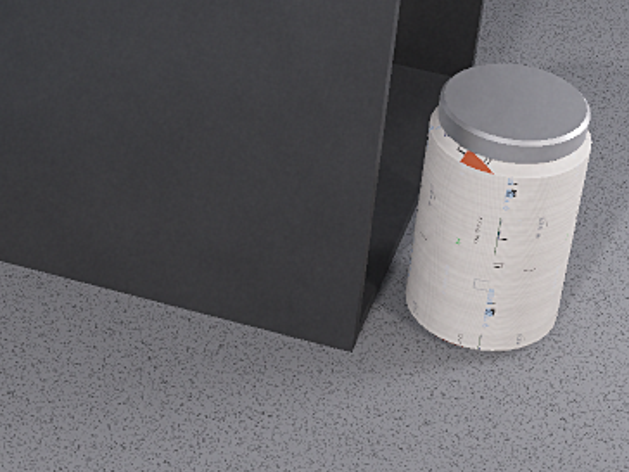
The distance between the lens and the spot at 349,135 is 102.0 cm.
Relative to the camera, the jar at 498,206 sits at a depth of 104.6 cm.
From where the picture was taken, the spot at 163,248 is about 109.9 cm away.
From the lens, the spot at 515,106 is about 105.4 cm away.
